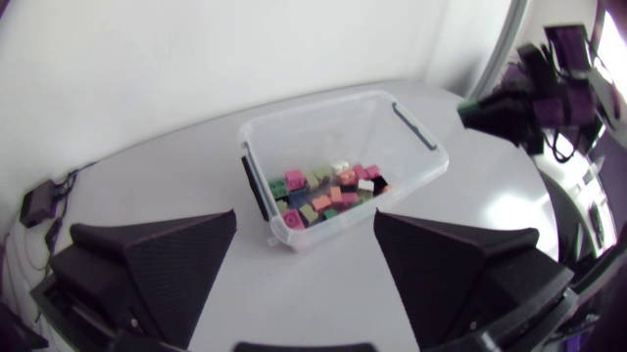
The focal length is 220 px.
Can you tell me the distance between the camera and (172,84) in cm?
45.4

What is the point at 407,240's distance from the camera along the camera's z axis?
3.21 inches

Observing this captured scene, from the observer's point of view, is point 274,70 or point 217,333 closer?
point 217,333

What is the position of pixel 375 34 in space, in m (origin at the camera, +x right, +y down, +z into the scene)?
(0.225, -0.394, 0.596)

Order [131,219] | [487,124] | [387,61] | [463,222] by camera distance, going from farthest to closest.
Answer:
[387,61] → [463,222] → [131,219] → [487,124]

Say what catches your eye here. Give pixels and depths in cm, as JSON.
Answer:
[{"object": "container", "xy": [323, 106], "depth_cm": 35.5}]

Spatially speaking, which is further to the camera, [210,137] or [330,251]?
[210,137]

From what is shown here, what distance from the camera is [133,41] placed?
0.322 meters

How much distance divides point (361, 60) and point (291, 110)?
455 mm

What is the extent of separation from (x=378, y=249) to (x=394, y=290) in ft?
0.287

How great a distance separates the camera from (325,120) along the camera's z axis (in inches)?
14.79

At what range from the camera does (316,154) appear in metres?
0.423

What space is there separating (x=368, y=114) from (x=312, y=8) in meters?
0.312

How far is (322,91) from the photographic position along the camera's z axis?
0.691 meters

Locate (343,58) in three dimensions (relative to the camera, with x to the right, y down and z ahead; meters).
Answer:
(0.120, -0.312, 0.625)

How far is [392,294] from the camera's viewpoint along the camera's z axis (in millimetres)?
322

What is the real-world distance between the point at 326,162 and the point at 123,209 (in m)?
0.485

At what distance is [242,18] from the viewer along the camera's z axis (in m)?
0.414
